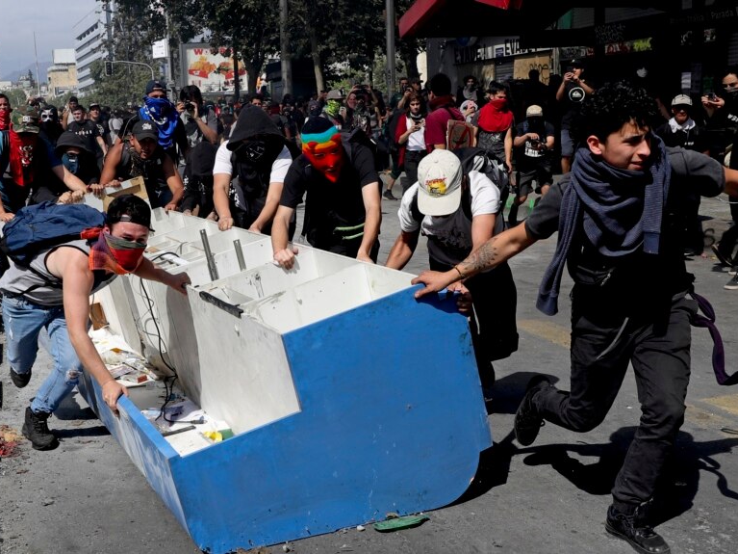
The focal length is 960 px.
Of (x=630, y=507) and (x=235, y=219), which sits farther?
(x=235, y=219)

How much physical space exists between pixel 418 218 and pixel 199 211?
428 centimetres

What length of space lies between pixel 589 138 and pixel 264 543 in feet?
7.03

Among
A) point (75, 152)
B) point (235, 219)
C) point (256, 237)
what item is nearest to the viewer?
point (256, 237)

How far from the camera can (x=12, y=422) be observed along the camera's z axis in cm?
604

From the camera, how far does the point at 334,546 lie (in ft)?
13.4

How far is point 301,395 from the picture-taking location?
13.0ft

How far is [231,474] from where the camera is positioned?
3.95 m

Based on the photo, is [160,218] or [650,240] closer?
[650,240]

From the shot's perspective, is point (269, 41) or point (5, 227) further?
point (269, 41)

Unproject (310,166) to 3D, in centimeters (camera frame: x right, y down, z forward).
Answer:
(-37, -70, 609)

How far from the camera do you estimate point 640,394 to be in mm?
3996

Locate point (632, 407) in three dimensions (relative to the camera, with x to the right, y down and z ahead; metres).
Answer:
(1.55, 0.76, 5.65)

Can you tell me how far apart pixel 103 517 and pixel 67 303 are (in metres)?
1.05

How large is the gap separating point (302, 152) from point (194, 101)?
695 centimetres

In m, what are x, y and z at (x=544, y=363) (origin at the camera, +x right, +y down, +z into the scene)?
(1.22, 0.60, 6.71)

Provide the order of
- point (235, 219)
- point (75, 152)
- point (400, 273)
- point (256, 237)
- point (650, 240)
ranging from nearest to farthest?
1. point (650, 240)
2. point (400, 273)
3. point (256, 237)
4. point (235, 219)
5. point (75, 152)

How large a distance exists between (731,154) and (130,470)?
6593 mm

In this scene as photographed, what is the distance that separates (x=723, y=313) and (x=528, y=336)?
5.95ft

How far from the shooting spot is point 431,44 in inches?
1256

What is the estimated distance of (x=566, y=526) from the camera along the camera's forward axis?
13.7 ft

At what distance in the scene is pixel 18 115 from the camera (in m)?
8.33

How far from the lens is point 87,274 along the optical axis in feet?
16.0
